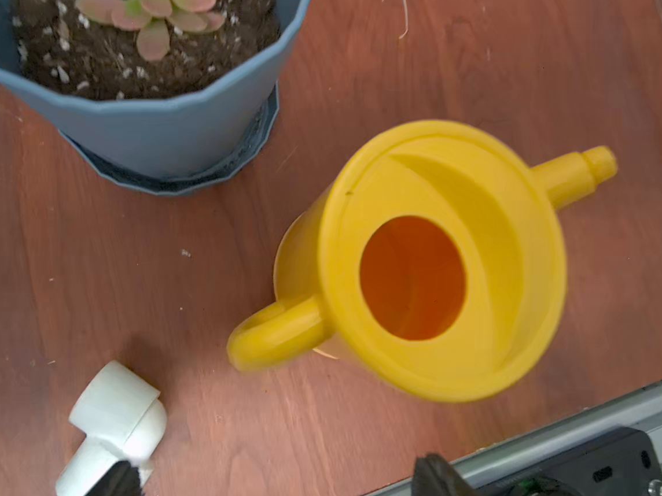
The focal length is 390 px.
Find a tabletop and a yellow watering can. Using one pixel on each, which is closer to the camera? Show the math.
Tabletop: at (474, 55), depth ≈ 32.0 cm
Yellow watering can: at (504, 241), depth ≈ 14.2 cm
Depths: 14.2 < 32.0
Answer: yellow watering can
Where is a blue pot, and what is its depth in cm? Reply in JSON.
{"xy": [173, 127], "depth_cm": 14.3}
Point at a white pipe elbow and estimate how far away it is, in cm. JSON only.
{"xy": [118, 420], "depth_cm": 19.8}
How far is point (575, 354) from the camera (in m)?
0.285
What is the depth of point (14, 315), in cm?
22.9
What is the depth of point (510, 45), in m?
0.326
